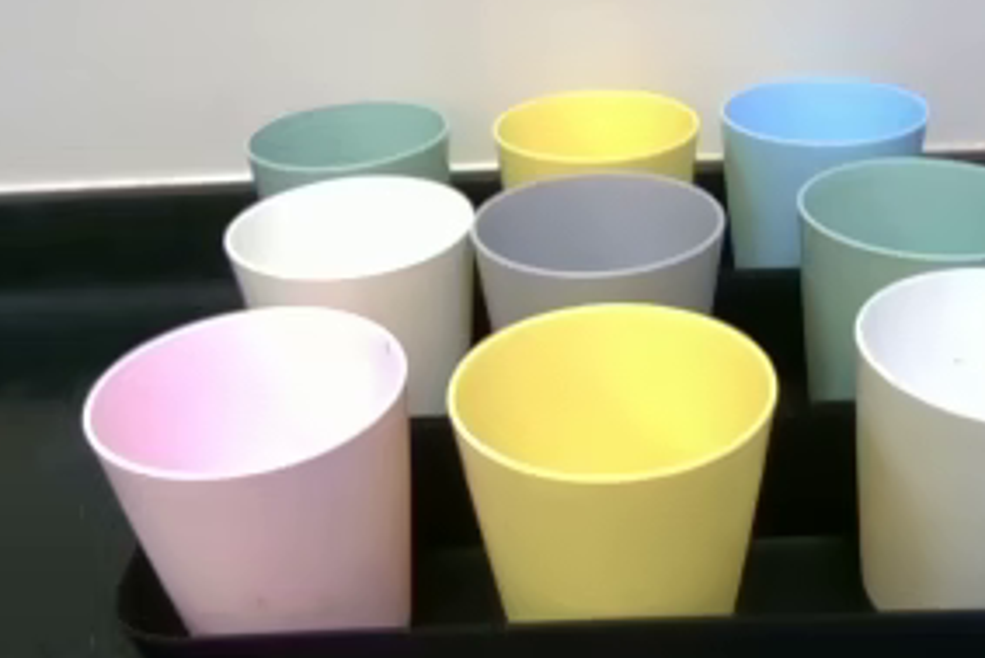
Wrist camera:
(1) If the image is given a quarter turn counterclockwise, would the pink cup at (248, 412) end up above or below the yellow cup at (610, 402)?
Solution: Below
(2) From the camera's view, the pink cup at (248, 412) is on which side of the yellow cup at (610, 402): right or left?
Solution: Left
